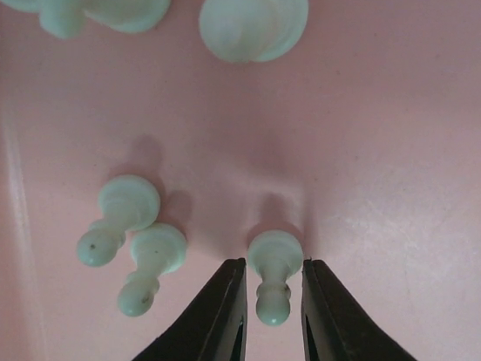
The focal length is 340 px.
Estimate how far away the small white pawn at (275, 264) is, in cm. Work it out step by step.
Real size ≈ 2.4 cm
Edges: (275, 230), (275, 325)
Size in pixels = 325 − 230 = 95 px
Depth = focal length × real size ÷ size in pixels = 340 × 2.4 ÷ 95 = 8.6 cm
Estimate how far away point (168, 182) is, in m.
0.091
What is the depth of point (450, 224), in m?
0.093
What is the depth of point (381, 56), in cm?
7.4
